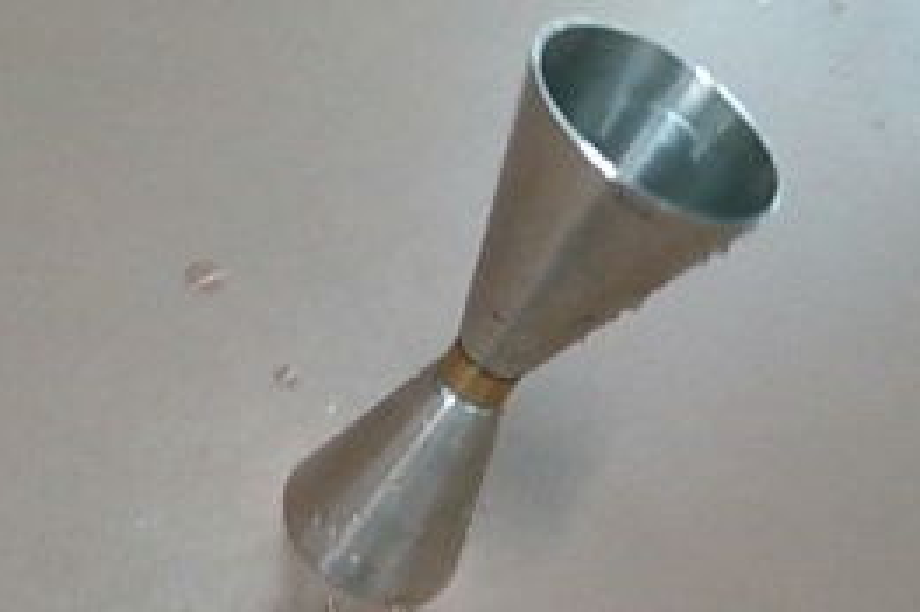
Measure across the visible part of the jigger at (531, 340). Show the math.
True span ~ 12.6 cm
Edge pixels: (385, 602), (686, 65)
Span in the image = sqrt((686 - 385)**2 + (602 - 65)**2) = 616 px
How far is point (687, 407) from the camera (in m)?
0.382
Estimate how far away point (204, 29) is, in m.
0.384
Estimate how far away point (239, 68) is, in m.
0.381
